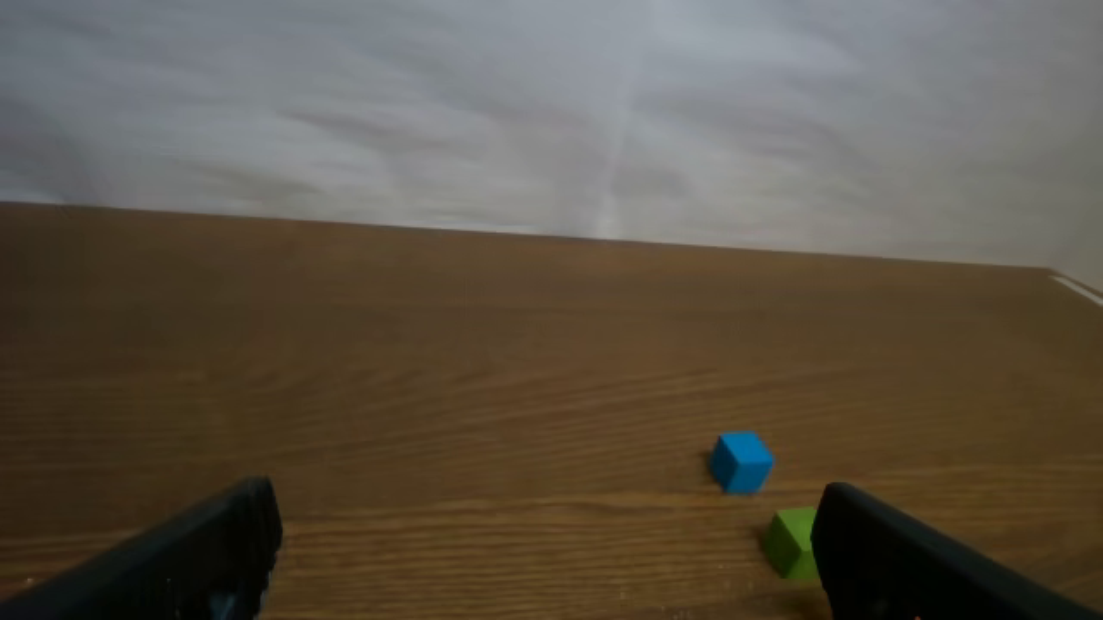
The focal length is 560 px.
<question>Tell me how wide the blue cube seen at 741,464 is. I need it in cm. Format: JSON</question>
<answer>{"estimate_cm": 4}</answer>
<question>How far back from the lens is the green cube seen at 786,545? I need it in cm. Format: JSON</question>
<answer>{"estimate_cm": 30}</answer>
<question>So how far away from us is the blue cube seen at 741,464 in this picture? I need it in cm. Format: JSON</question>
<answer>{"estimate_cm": 34}</answer>
